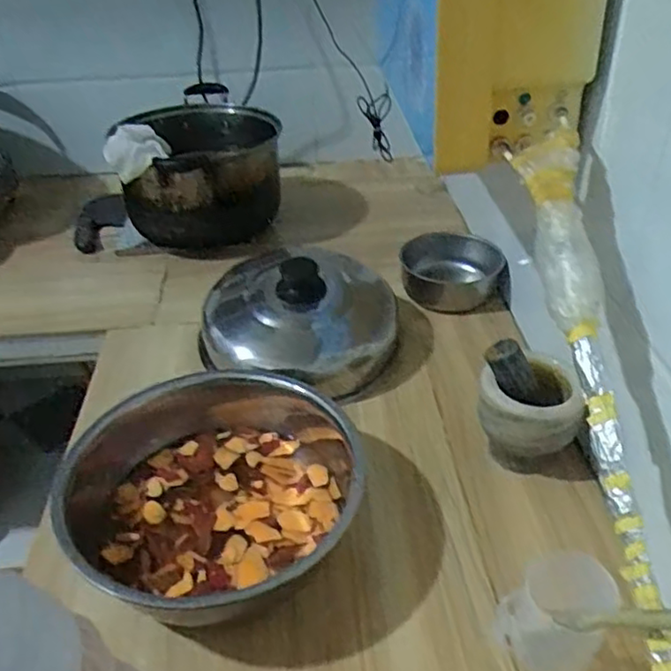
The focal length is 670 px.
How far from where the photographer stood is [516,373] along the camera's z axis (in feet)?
2.217

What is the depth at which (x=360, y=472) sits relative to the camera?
2.040ft

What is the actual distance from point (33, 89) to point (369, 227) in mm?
748

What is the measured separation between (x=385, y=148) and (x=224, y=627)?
858 mm

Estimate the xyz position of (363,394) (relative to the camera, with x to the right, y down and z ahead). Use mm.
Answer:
(35, 73, 842)

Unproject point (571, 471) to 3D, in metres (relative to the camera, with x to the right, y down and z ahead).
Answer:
(0.248, 0.143, 0.707)

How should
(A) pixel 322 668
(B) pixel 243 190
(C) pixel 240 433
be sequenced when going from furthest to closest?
(B) pixel 243 190, (C) pixel 240 433, (A) pixel 322 668

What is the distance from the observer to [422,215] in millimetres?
1195

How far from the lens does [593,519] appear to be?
0.701 meters

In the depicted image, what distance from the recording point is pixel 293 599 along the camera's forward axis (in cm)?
60.0

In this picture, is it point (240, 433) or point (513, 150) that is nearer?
point (513, 150)

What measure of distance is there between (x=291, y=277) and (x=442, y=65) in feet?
1.104

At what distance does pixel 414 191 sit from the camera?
1.280 metres

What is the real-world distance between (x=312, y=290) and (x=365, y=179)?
561 millimetres

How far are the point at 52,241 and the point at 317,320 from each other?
59.0 cm

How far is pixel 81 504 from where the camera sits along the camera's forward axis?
687mm

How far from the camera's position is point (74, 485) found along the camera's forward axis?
70.2 cm

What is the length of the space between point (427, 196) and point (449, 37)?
660mm

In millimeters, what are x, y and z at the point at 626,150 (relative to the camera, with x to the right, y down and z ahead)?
(268, -170, 620)

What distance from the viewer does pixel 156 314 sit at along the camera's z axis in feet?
3.244

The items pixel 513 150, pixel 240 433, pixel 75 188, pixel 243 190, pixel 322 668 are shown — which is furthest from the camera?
pixel 75 188

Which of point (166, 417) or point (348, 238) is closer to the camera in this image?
point (166, 417)

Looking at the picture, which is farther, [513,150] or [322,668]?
[513,150]
